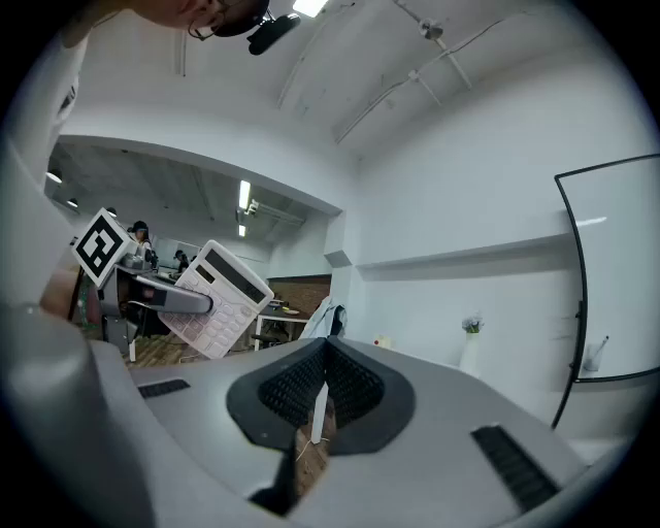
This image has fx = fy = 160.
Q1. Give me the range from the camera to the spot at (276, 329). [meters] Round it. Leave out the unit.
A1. 3.5

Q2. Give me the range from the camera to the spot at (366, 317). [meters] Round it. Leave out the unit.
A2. 1.5

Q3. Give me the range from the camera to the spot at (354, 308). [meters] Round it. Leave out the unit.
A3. 1.6

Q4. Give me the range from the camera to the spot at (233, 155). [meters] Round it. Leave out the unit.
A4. 1.1

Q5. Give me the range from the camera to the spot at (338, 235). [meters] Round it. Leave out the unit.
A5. 1.7

